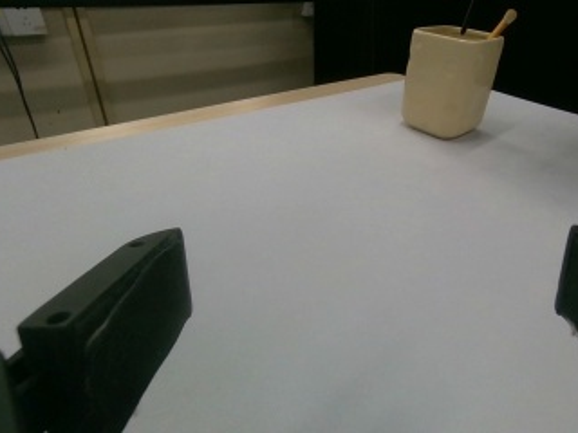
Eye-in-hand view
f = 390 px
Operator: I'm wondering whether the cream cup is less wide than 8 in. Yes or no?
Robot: yes
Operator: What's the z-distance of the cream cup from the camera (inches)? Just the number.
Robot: 16.6
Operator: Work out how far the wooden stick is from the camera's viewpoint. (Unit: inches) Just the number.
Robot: 17.0
